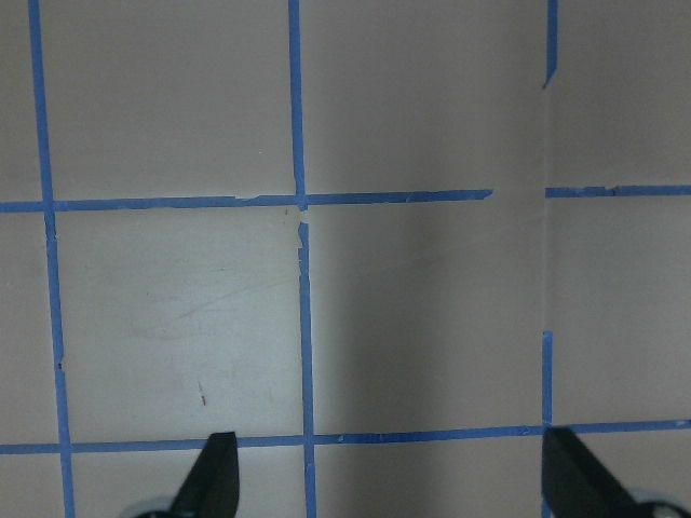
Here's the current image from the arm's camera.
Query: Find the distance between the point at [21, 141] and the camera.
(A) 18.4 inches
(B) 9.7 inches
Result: (A)
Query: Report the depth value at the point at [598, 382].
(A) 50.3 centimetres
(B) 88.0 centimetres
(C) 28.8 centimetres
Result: (A)
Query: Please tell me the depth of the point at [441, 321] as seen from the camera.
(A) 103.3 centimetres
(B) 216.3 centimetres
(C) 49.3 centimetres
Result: (C)
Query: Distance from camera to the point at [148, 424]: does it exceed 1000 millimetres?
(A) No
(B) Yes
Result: (A)
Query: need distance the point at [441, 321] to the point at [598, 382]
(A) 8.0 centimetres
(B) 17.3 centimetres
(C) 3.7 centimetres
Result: (B)
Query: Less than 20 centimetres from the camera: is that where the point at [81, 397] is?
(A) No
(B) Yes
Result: (A)
